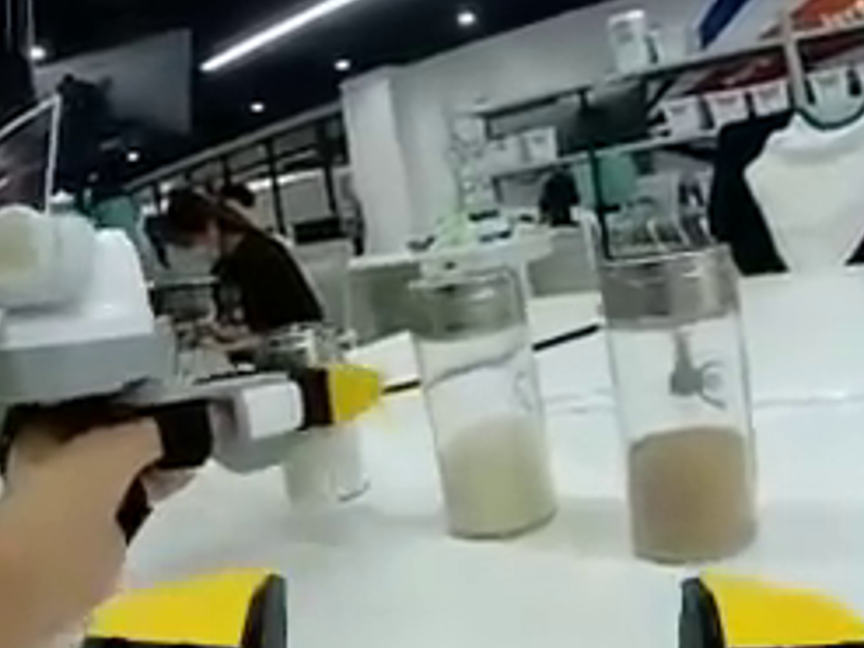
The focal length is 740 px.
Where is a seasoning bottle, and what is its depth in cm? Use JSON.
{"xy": [673, 302], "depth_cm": 26.1}
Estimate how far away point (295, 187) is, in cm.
569.8
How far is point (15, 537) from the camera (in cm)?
20.0
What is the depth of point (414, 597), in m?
0.28
